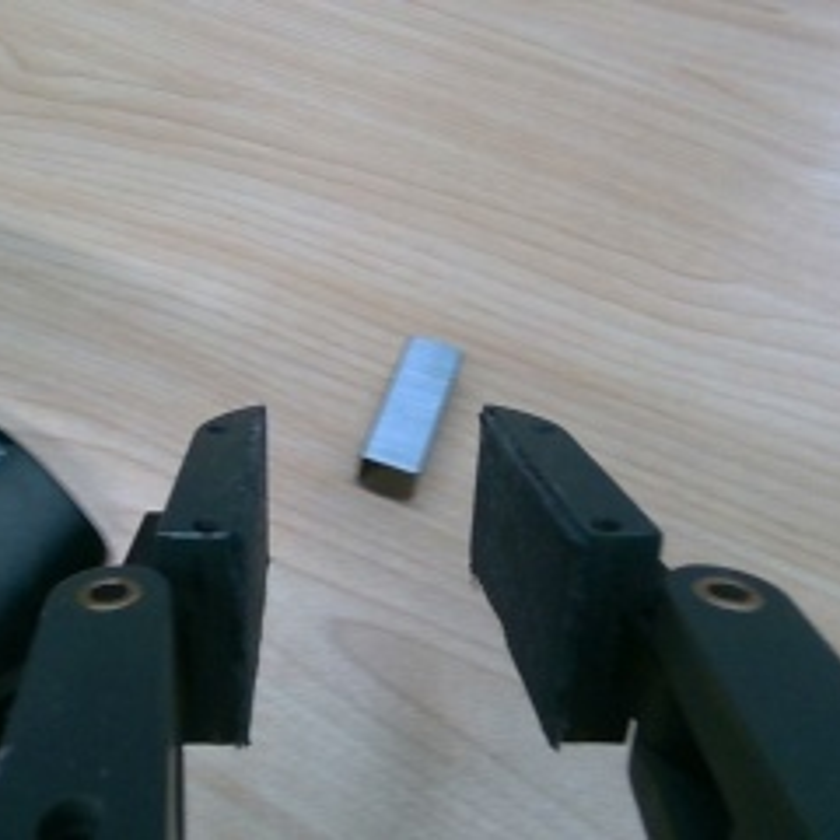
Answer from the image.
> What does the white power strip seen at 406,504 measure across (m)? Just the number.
No white power strip in this image
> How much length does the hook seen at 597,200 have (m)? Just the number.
Not in frame
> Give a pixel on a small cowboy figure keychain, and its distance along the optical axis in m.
No small cowboy figure keychain in this image
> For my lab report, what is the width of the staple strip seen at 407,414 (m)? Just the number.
0.012
